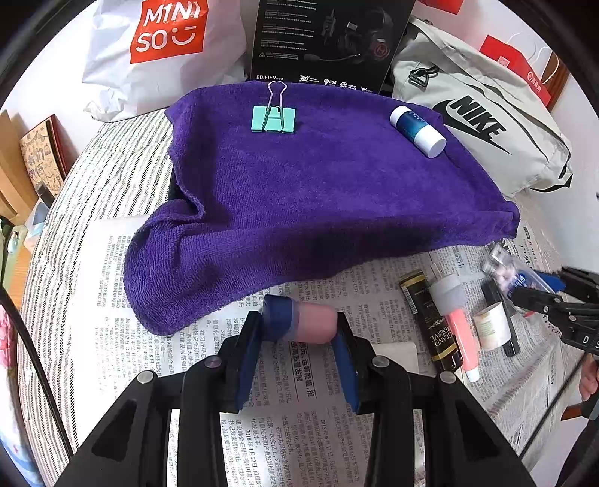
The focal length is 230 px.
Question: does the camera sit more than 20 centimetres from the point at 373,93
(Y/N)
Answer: Y

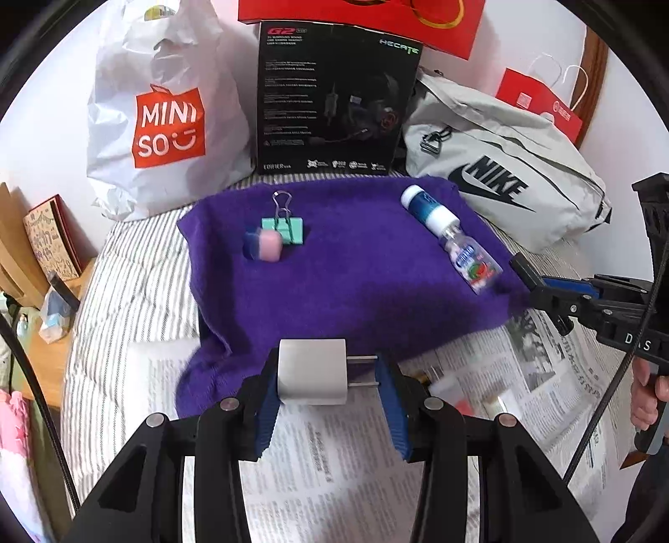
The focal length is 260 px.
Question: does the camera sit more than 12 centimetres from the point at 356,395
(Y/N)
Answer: Y

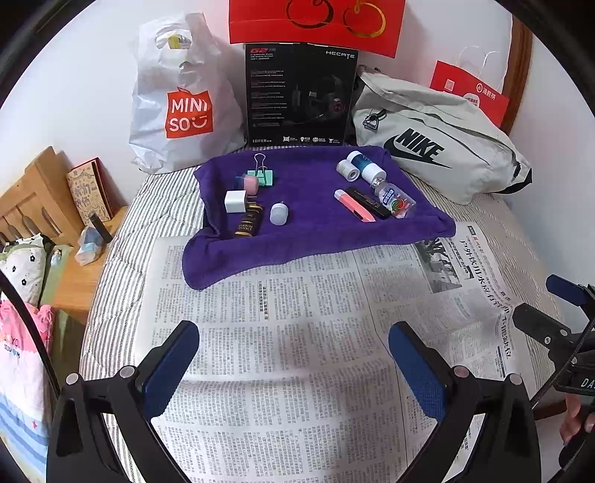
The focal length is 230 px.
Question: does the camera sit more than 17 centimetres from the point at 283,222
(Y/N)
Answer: Y

